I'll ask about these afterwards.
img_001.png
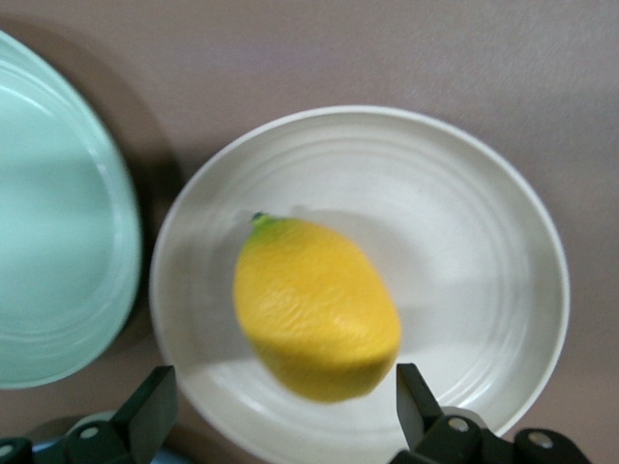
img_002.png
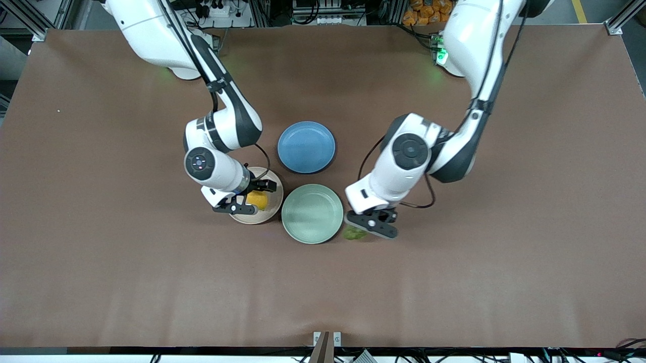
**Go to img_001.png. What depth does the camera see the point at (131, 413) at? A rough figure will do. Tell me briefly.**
The depth is 114 mm.

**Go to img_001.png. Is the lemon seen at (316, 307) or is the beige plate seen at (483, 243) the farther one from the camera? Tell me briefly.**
I'd go with the beige plate.

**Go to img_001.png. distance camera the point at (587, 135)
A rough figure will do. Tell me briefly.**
It's about 168 mm away.

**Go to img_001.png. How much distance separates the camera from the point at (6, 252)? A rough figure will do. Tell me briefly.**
223 mm, roughly.

